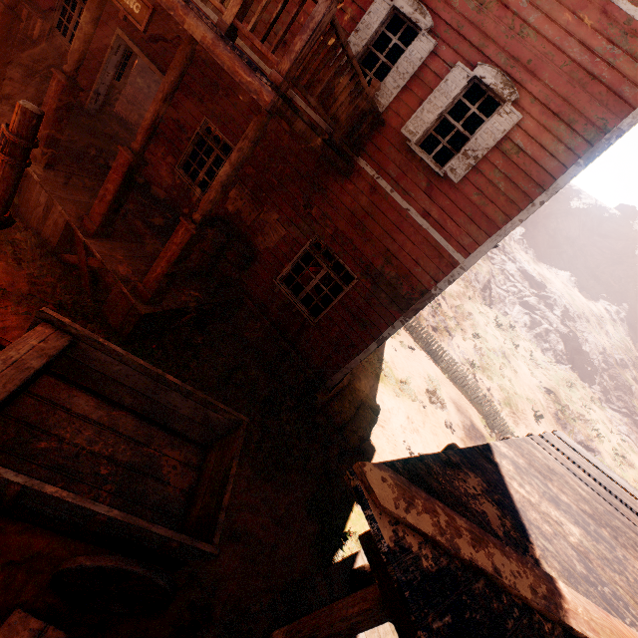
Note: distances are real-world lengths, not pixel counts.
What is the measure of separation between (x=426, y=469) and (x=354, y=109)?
17.5 feet

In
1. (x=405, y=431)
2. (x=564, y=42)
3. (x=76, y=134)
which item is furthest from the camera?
(x=405, y=431)

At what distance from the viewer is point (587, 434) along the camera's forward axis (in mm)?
25469

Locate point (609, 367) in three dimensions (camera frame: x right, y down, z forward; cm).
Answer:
(3222, 536, 3538)

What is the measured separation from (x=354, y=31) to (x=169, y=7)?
374 cm

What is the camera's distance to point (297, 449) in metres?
6.86

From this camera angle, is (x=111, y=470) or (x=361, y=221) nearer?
(x=111, y=470)

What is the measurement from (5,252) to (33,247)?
0.39 m

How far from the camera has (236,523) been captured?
196 inches

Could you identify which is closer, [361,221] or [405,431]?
[361,221]

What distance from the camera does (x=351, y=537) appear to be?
6.20 m

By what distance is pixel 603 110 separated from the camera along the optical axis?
497 cm

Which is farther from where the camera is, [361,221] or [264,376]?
[264,376]

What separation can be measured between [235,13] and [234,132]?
3.91 m

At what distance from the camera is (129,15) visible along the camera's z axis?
13.6 feet

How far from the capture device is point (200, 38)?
3.78 meters

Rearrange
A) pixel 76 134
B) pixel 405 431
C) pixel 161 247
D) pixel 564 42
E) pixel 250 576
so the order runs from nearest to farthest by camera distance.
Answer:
pixel 250 576 → pixel 564 42 → pixel 161 247 → pixel 76 134 → pixel 405 431

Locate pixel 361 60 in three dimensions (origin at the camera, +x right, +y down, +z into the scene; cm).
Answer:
(83, -506, 624)

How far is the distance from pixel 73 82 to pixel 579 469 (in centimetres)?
1127

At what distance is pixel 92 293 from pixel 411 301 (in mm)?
6148

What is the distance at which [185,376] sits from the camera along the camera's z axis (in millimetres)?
6246

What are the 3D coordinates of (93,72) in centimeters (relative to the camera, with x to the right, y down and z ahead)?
(-618, -675, 873)

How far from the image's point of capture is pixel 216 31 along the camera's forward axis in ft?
12.0
